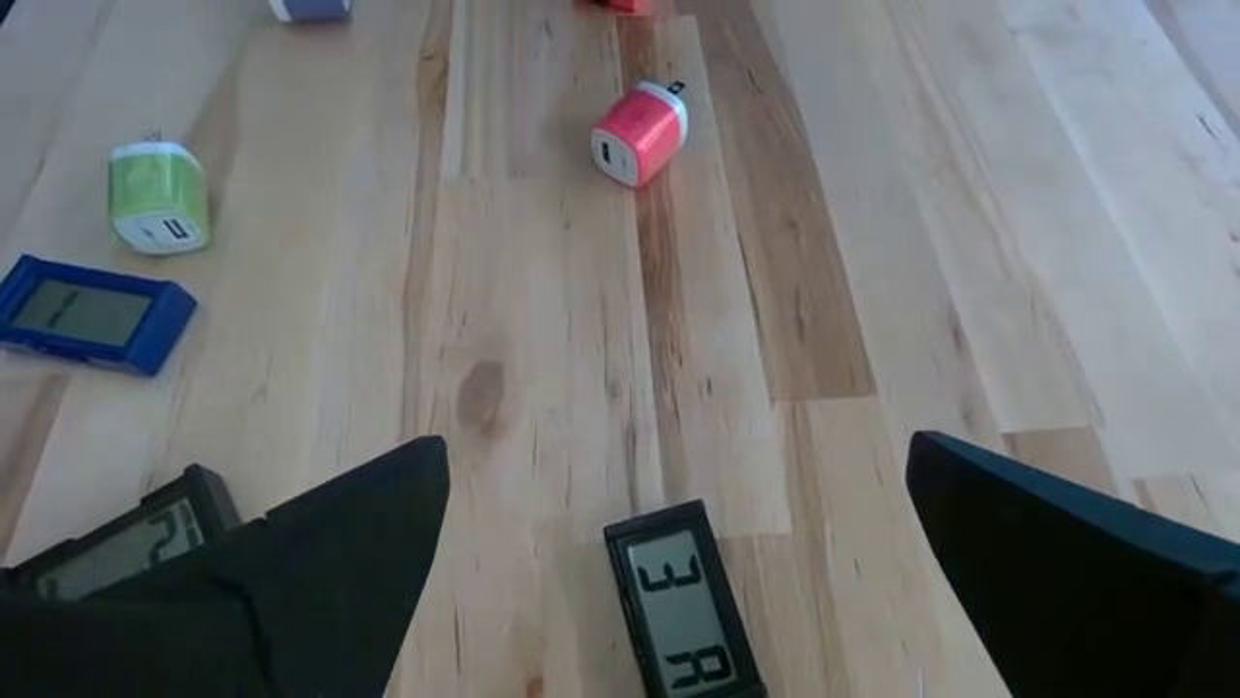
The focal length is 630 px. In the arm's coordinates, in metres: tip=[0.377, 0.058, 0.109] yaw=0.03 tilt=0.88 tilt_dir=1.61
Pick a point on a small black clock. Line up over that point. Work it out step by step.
Small black clock: at (682, 617)
Going straight down, the gripper lands at: (670, 570)
Offset right in the picture ≈ 0.004 m
Offset up in the picture ≈ -0.014 m
Picture right, in the arm's axes = (cos(yaw), sin(yaw)) = (cos(0.03), sin(0.03)) = (1.000, 0.030)
Picture up, in the arm's axes = (-sin(yaw), cos(yaw)) = (-0.030, 1.000)
Move = offset right * picture right + offset up * picture up = 0.004 * (1.000, 0.030) + (-0.014) * (-0.030, 1.000) = (0.004, -0.014) m
New position = tip + move = (0.377, 0.058) + (0.004, -0.014) = (0.381, 0.044) m
Length of the move = sqrt(0.004^2 + (-0.014)^2) = 0.015 m
Lined up before the move (within 0.02 m)? 0.015 < 0.02, so yes
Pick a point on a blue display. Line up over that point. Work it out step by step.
Blue display: at (88, 317)
Going straight down, the gripper lands at: (670, 570)
Offset right in the picture ≈ -0.218 m
Offset up in the picture ≈ 0.087 m
Picture right, in the arm's axes = (cos(yaw), sin(yaw)) = (cos(0.03), sin(0.03)) = (1.000, 0.030)
Picture up, in the arm's axes = (-sin(yaw), cos(yaw)) = (-0.030, 1.000)
Move = offset right * picture right + offset up * picture up = -0.218 * (1.000, 0.030) + 0.087 * (-0.030, 1.000) = (-0.221, 0.080) m
New position = tip + move = (0.377, 0.058) + (-0.221, 0.080) = (0.156, 0.138) m
Length of the move = sqrt((-0.221)^2 + 0.080^2) = 0.235 m
Lined up before the move (within 0.02 m)? 0.235 >= 0.02, so no
